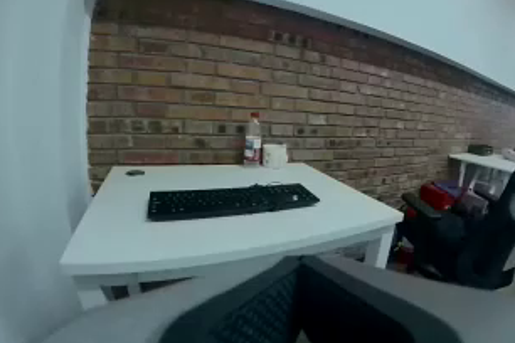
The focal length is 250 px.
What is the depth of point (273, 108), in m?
1.09
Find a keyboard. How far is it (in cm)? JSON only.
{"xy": [229, 202], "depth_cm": 60.9}
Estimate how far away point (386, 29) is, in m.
1.14
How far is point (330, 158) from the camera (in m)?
1.27
